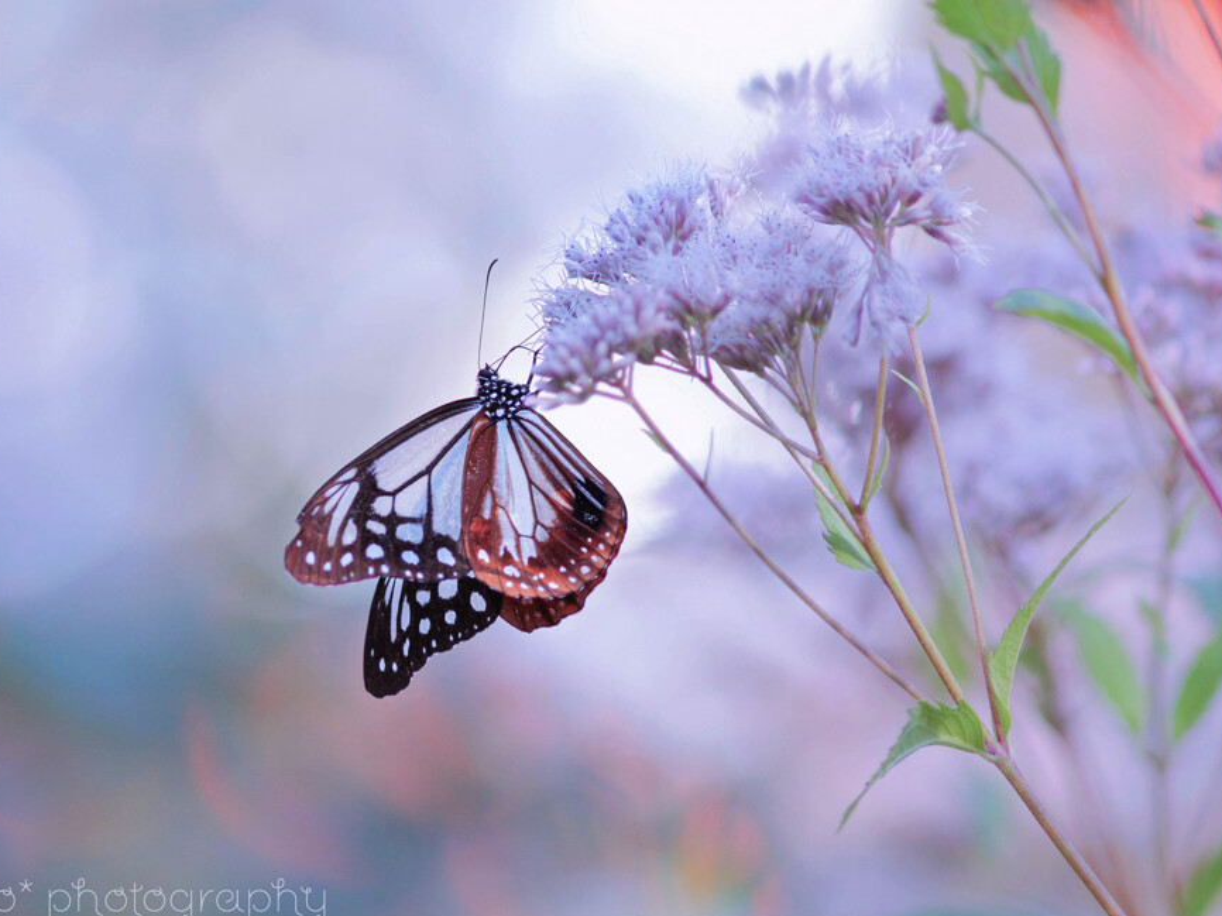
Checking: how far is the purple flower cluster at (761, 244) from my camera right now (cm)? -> ~21.9 centimeters
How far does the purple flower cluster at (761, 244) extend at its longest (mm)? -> ~88 millimeters
